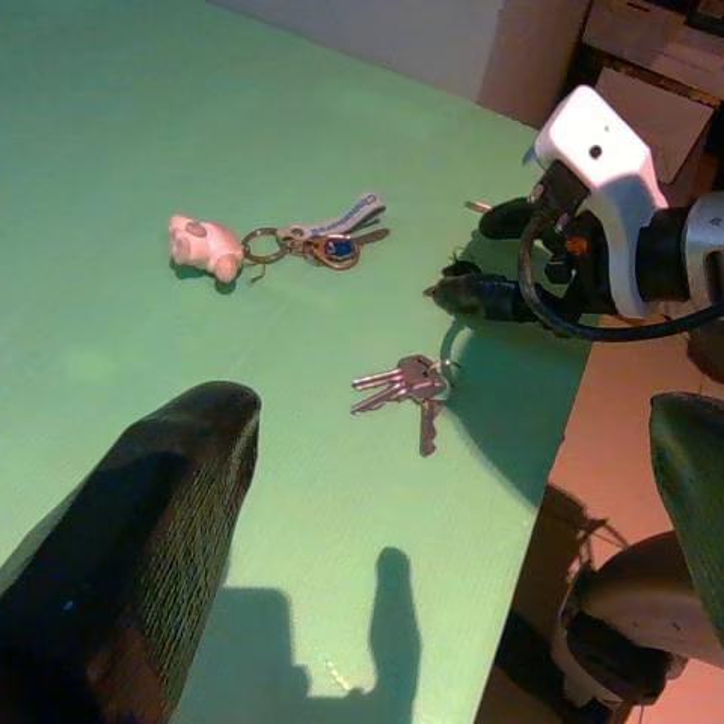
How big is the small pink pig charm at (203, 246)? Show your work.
Physical span ~ 4.2 cm
Endpoints: (168, 234), (242, 261)
Span in pixels = sqrt((242 - 168)**2 + (261 - 234)**2) = 79 px
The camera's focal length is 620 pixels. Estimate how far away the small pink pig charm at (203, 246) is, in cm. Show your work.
Distance = focal length * physical span / span in pixels = 620 * 4.2 / 79 = 33.0 cm
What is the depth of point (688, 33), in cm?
90.1
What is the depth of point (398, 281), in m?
0.37
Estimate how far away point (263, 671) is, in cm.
23.5
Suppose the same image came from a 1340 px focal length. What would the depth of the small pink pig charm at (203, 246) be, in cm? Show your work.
Distance = focal length * physical span / span in pixels = 1340 * 4.2 / 79 = 71.2 cm
